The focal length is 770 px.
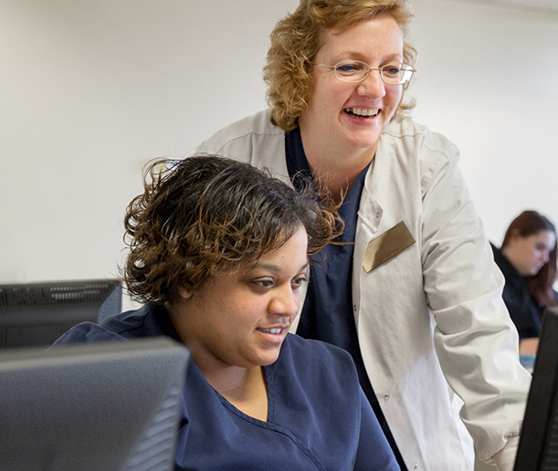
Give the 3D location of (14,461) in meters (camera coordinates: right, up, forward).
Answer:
(-0.17, -0.15, 0.51)

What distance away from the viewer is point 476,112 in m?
6.32

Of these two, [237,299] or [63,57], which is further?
[63,57]

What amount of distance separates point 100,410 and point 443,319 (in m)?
1.05

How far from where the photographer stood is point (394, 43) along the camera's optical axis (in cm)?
153

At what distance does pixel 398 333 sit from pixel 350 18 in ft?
2.07

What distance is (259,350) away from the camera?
45.9 inches

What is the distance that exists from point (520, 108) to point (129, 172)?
402 centimetres

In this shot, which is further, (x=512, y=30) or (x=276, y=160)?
(x=512, y=30)

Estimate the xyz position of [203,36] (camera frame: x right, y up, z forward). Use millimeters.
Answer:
(-378, 990, 3863)

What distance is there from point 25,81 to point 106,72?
1.25ft

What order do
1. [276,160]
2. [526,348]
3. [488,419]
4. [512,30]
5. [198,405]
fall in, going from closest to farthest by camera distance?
[198,405] → [488,419] → [276,160] → [526,348] → [512,30]

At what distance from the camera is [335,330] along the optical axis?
1.58m

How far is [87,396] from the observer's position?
1.75 ft

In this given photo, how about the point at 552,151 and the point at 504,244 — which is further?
the point at 552,151

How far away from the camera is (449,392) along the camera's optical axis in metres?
1.67

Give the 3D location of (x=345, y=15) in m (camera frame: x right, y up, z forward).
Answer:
(0.13, 0.43, 1.51)

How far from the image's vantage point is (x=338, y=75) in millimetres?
1539

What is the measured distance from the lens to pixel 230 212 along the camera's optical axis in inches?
46.1

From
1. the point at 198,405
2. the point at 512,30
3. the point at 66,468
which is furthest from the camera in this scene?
the point at 512,30

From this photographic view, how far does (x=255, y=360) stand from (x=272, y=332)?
0.05 meters

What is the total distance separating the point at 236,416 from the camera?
114 centimetres

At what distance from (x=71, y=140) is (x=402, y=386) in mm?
2544
